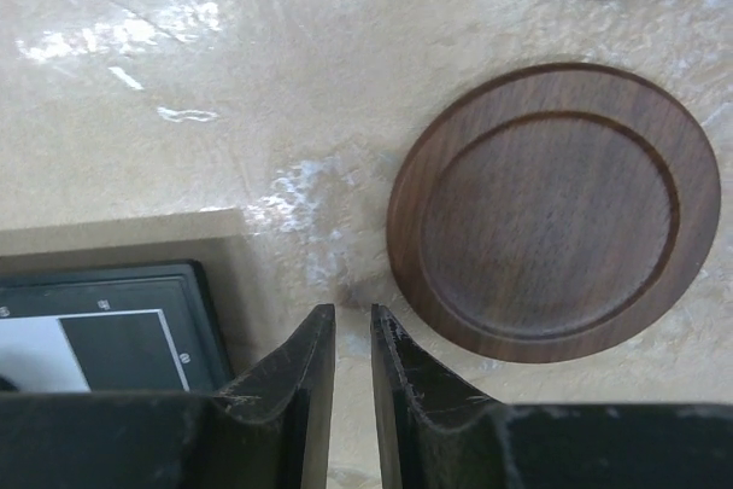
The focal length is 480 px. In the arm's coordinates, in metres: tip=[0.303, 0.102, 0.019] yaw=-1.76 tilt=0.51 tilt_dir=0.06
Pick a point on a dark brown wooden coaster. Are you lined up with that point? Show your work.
Dark brown wooden coaster: at (555, 211)
Where the gripper would land: (356, 302)
Error right in the image ≈ 0.056 m
Error up in the image ≈ 0.035 m
Image right, in the arm's axes = (cos(yaw), sin(yaw)) = (cos(-1.76), sin(-1.76)) = (-0.188, -0.982)
Image up, in the arm's axes = (-sin(yaw), cos(yaw)) = (0.982, -0.188)
Move = error right · image right + error up · image up = 0.056 · (-0.188, -0.982) + 0.035 · (0.982, -0.188) = (0.024, -0.062) m
Target = tip + move = (0.303, 0.102) + (0.024, -0.062) = (0.327, 0.040) m
Length of the move = √(0.024² + (-0.062)²) = 0.066 m
Lined up (within 0.02 m)? 0.066 ≥ 0.02, so no
